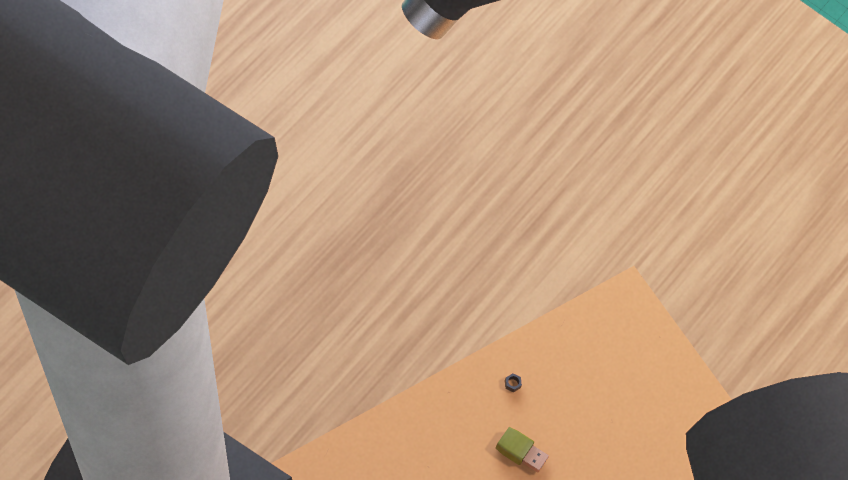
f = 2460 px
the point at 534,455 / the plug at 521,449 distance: 1cm
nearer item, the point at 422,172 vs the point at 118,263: the point at 118,263
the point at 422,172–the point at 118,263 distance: 77cm
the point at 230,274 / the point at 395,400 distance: 13cm
